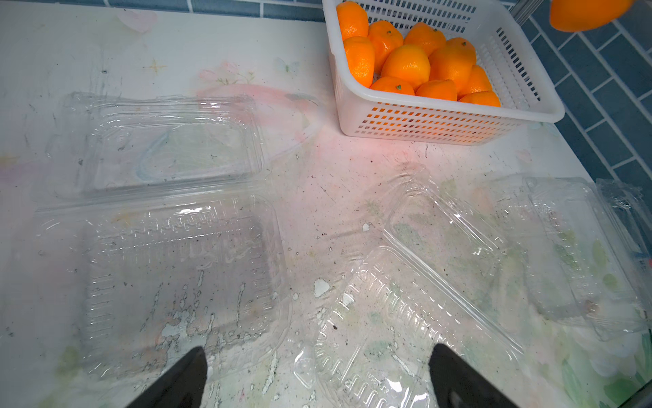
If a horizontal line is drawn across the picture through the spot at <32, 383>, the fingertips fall above it.
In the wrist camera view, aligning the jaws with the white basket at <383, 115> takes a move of 8.5 centimetres to the right and 6.4 centimetres up.
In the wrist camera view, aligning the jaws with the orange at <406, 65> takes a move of 12.8 centimetres to the right and 12.2 centimetres up.
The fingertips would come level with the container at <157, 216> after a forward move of 17.0 centimetres.
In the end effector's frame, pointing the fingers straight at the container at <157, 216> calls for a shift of 18.2 centimetres to the left and 2.7 centimetres down.
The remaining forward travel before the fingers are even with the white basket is 26.1 centimetres.
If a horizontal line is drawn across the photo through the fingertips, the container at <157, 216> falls above it.
